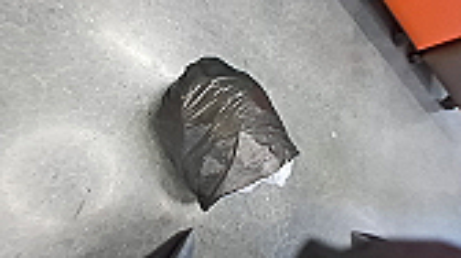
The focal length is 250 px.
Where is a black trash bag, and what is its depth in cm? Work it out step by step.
Pixel: (229, 146)
Edges: (187, 72), (249, 182)
Apparent size = √((249 - 187)² + (182 - 72)²) = 126 px
Actual size ≈ 27.9 cm
Depth = focal length × actual size / apparent size = 250 × 27.9 / 126 = 55.4 cm
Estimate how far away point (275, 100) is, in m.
0.892
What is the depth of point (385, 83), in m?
1.326
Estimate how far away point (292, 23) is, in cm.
98.5
